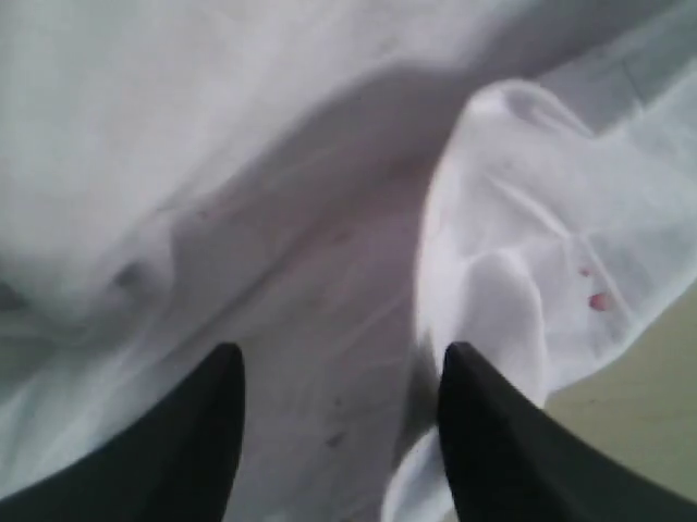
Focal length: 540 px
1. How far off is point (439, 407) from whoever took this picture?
120 mm
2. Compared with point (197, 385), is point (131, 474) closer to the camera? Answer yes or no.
Yes
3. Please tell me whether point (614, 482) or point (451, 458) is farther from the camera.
Point (451, 458)
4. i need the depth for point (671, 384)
161 mm
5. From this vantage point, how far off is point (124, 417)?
168 mm
